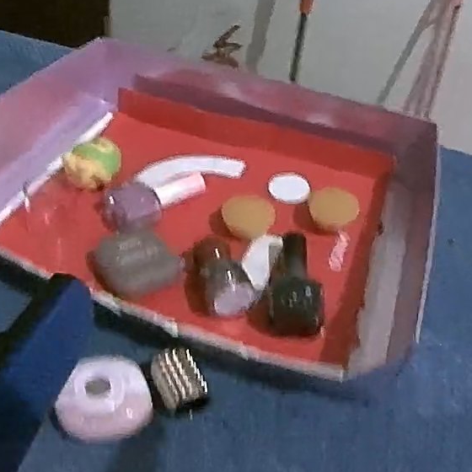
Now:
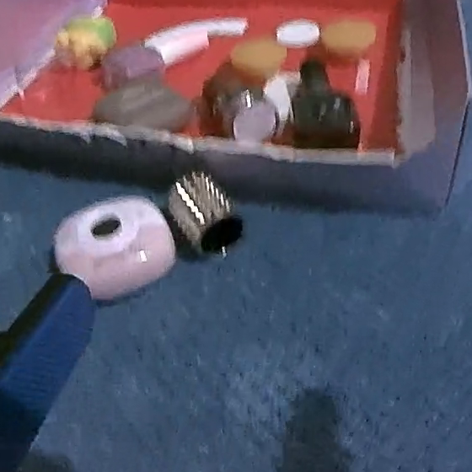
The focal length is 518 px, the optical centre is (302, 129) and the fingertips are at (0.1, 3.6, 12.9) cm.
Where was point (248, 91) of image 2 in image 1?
[232, 271]
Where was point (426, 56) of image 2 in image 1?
[396, 254]
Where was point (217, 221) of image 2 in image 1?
[190, 399]
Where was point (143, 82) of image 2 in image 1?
[140, 232]
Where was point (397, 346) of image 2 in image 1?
out of view
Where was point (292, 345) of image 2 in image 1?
out of view
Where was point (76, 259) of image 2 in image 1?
[71, 411]
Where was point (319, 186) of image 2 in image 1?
[278, 375]
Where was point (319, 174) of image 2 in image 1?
[280, 369]
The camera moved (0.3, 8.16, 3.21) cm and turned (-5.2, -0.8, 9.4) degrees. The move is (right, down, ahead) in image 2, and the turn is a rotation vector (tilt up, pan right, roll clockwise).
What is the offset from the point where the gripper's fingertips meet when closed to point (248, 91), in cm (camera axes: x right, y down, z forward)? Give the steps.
In image 1: (232, 271)
Lens distortion: small
Corrected for the turn = (232, 271) rotated by (5.2, 0.8, -9.4) degrees = (260, 230)
Parallax in y = 230 − 91 = 139 px
Pixels from centre = 230 − 129 = 101 px
Depth = (focal length × move down − pixels from centre × move ahead) ÷ parallax = (518 × 8.16 − 101 × 3.21) ÷ 139 = (4226.88 − 324.21) ÷ 139 = 3902.67 ÷ 139 = 28.1 cm
Right of the camera = (x − centre x) × depth ÷ focal length = (248 − 302) × 28.1 ÷ 518 = -2.9 cm
Down from the camera = (y − centre y) × depth ÷ focal length = (91 − 129) × 28.1 ÷ 518 = -2.1 cm
Offset = (right, down, depth) − fingertips = (-2.9, -2.1, 28.1) − (0.1, 3.6, 12.9) = (-3.0, -5.7, 15.2) cm
Between the fingers? no
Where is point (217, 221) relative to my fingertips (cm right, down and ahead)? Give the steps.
In image 1: (190, 399)
Lens distortion: too large to triangulate
Depth ≈ 22.1 cm
Right of the camera = (x − centre x) × depth ÷ focal length = (217 − 302) × 22.1 ÷ 518 = -3.6 cm
Down from the camera = (y − centre y) × depth ÷ focal length = (221 − 129) × 22.1 ÷ 518 = 3.9 cm
Offset = (right, down, depth) − fingertips = (-3.6, 3.9, 22.1) − (0.1, 3.6, 12.9) = (-3.7, 0.3, 9.2) cm
Between the fingers? no
